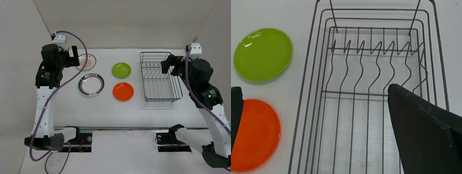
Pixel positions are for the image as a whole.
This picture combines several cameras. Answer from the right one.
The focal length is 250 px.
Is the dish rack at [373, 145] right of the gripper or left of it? right
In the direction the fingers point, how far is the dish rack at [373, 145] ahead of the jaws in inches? 4.0
